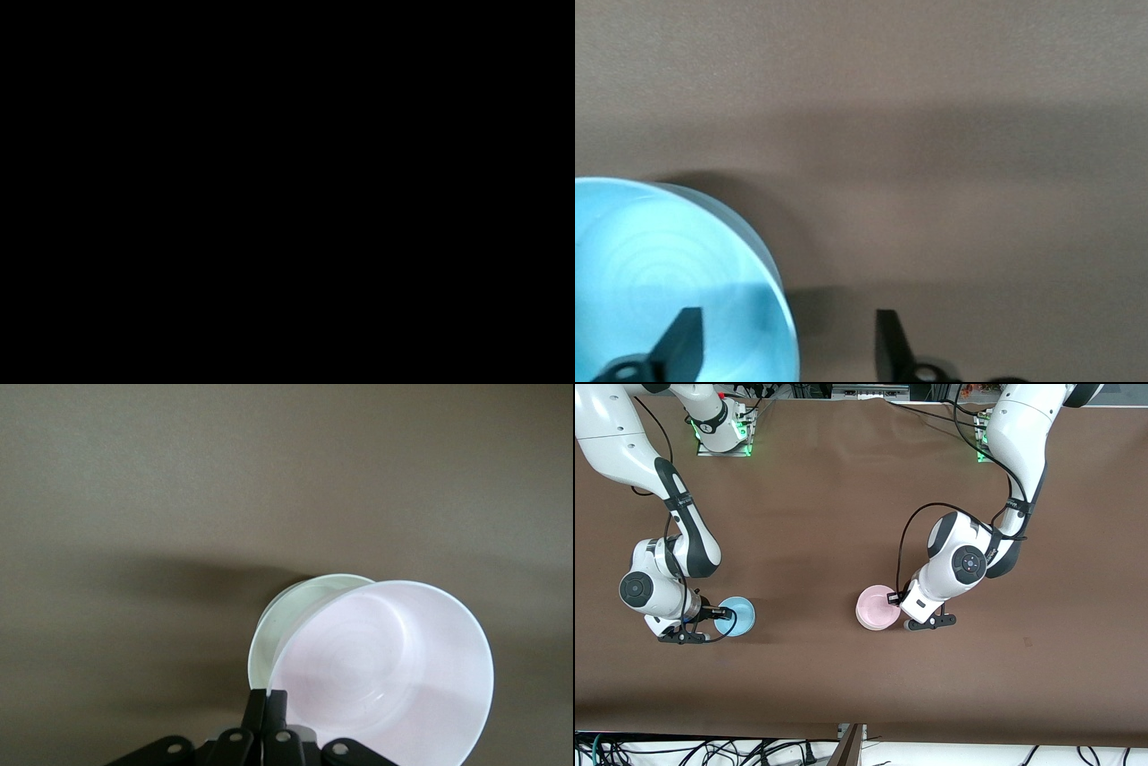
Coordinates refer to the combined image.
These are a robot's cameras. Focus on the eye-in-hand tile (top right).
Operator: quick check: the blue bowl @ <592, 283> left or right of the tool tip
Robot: left
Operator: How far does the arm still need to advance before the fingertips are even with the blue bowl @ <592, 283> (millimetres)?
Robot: 17
